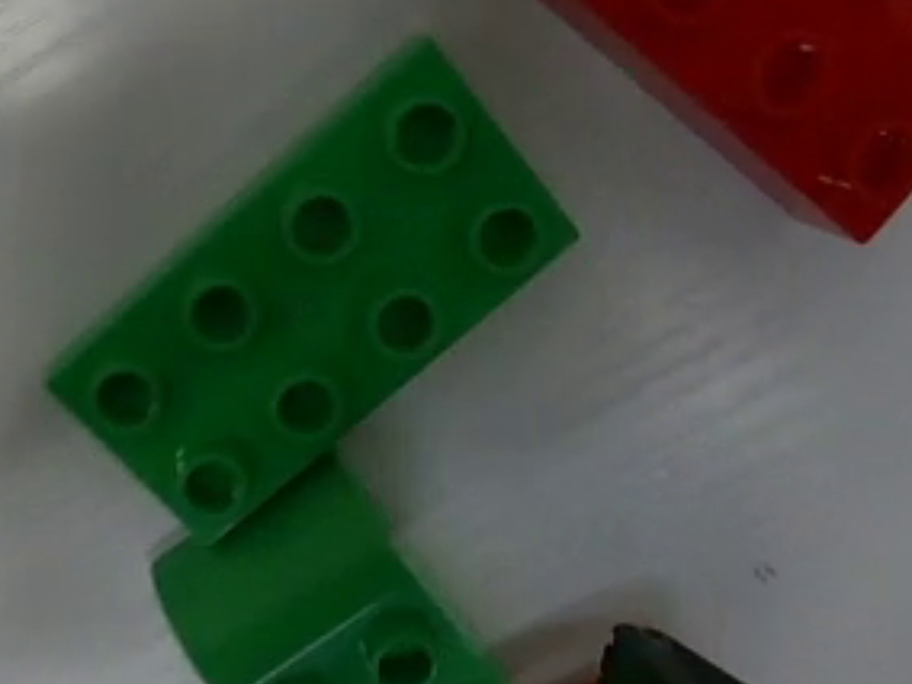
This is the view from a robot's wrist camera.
- width of the green brick located at column 399, row 223 in scene (cm): 3
- real length of the green brick located at column 399, row 223 (cm): 6
- estimated depth of the green brick located at column 399, row 223 (cm): 15
